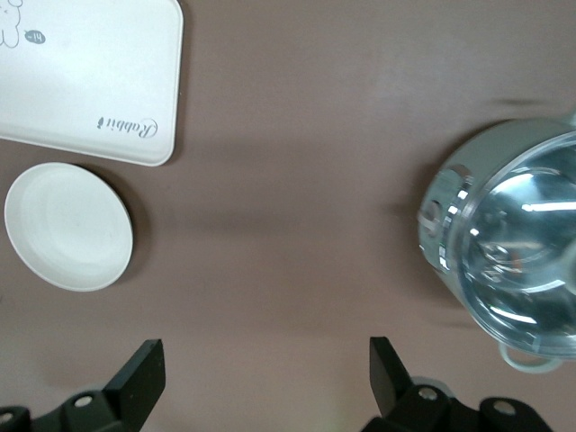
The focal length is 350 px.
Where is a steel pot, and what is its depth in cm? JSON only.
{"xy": [513, 262], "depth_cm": 42.1}
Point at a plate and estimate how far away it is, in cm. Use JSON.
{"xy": [67, 226], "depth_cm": 52.8}
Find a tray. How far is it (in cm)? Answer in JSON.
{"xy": [108, 80], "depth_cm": 45.9}
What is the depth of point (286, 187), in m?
0.48
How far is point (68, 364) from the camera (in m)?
0.61
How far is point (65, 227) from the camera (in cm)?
52.9
